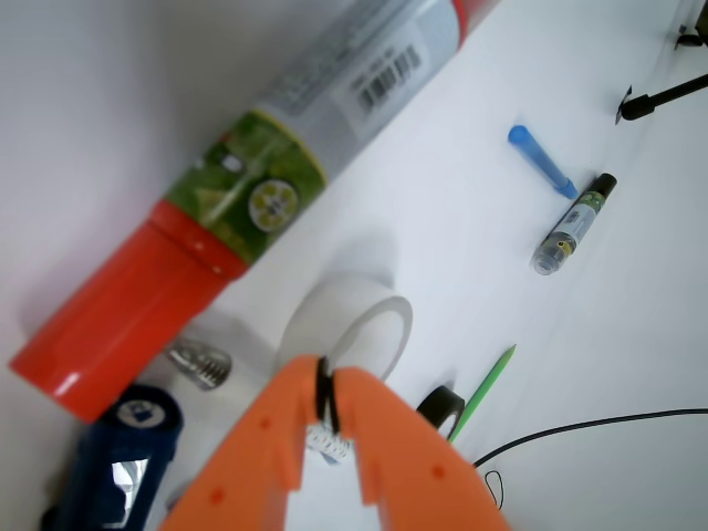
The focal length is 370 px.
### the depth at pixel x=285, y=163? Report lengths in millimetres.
Approximately 64 millimetres.

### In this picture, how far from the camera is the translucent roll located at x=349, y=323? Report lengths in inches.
4.2 inches or so.

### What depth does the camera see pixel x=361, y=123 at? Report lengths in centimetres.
The camera is 7.0 centimetres from pixel x=361, y=123.

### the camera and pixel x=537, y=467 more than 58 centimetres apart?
yep

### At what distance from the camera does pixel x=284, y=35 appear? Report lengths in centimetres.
Somewhere near 7.1 centimetres.

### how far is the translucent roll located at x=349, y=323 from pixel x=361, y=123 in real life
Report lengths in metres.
0.056 metres

